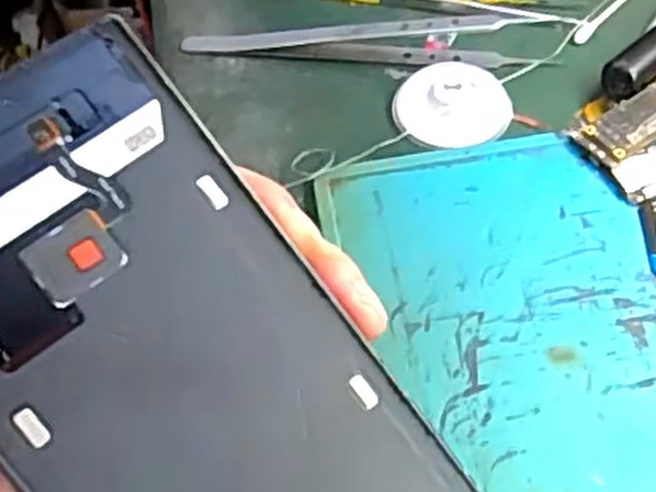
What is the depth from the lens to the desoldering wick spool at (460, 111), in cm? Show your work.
Opposite edges: (391, 106), (512, 106)
Real span across the line of sight ≈ 4.7 cm
Apparent span = 512 − 391 = 121 px
Focal length ≈ 850 px
Depth = focal length × real span / apparent span = 850 × 4.7 / 121 = 33.0 cm
